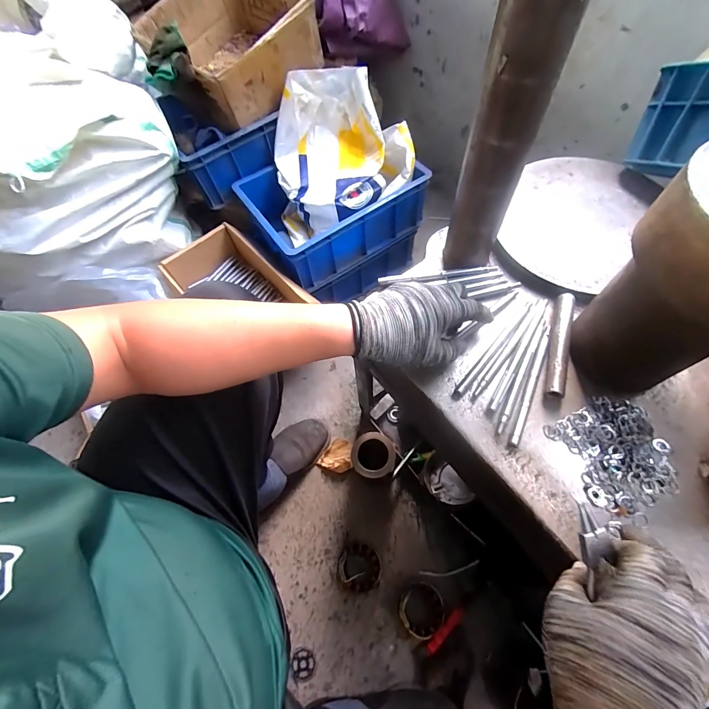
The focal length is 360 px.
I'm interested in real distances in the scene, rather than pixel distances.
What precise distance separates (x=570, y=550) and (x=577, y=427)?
0.408 ft

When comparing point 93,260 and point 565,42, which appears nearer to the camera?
point 565,42

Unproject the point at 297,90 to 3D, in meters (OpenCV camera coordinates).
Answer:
(-0.123, -0.573, 0.773)

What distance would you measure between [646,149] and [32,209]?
1039mm

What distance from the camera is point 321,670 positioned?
2.153 ft

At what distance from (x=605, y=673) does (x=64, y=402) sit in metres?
0.44

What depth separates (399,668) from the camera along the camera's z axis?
0.66 m

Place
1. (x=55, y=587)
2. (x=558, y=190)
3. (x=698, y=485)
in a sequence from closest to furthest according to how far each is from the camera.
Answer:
1. (x=55, y=587)
2. (x=698, y=485)
3. (x=558, y=190)

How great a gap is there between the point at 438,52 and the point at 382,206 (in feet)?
1.84

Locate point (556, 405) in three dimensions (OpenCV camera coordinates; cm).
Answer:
(23.1, 5.9, 40.8)

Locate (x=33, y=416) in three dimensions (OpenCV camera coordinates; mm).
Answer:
(-246, 48, 273)

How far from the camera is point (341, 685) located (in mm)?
644

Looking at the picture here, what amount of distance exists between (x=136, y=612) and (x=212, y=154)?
0.84 m

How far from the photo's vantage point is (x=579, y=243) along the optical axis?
1.582 ft

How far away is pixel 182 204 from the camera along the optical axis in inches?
39.35

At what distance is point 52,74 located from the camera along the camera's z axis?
0.64 metres

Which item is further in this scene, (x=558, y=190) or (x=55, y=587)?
(x=558, y=190)

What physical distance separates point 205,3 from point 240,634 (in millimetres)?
1196

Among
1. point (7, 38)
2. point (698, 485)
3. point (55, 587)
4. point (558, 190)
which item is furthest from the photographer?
point (7, 38)

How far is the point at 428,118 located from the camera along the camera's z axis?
42.01 inches

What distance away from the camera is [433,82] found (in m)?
1.03

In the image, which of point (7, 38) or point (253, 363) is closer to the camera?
point (253, 363)

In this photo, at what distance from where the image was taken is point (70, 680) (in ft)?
0.69
